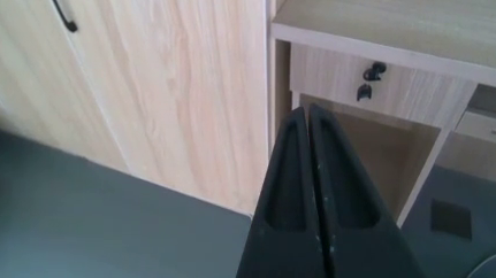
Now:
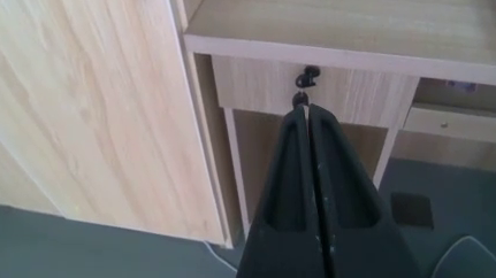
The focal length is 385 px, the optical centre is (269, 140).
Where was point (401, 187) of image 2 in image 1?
[443, 196]
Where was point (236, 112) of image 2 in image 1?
[303, 96]
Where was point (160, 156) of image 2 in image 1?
[228, 129]
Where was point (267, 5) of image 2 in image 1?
[346, 4]
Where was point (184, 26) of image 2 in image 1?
[272, 16]
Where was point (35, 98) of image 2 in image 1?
[133, 64]
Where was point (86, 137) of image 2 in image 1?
[168, 103]
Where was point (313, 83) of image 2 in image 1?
[378, 78]
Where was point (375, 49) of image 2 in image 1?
[440, 54]
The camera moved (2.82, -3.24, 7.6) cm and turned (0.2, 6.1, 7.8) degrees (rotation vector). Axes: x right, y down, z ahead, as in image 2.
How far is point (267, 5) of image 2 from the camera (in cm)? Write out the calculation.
In image 1: (346, 4)
Lens distortion: small
With the camera's turn undone = (346, 4) rotated by (-0.2, -6.1, -7.8) degrees = (285, 1)
Shift in x = 285 - 267 = 18 px
Pixels from centre = 285 - 269 = 16 px
Depth = (focal length * move right - pixels from centre * move ahead) / shift = (385 * 2.82 - 16 * 7.6) / 18 = (1085.7 - 121.6) / 18 = 964.1 / 18 = 53.6 cm
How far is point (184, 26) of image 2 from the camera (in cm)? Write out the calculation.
In image 1: (272, 16)
Lens distortion: small
With the camera's turn undone = (272, 16) rotated by (-0.2, -6.1, -7.8) degrees = (214, 20)
Shift in x = 214 - 184 = 30 px
Pixels from centre = 214 - 269 = -55 px
Depth = (focal length * move right - pixels from centre * move ahead) / shift = (385 * 2.82 - (-55) * 7.6) / 30 = (1085.7 - (-418)) / 30 = 1503.7 / 30 = 50.1 cm
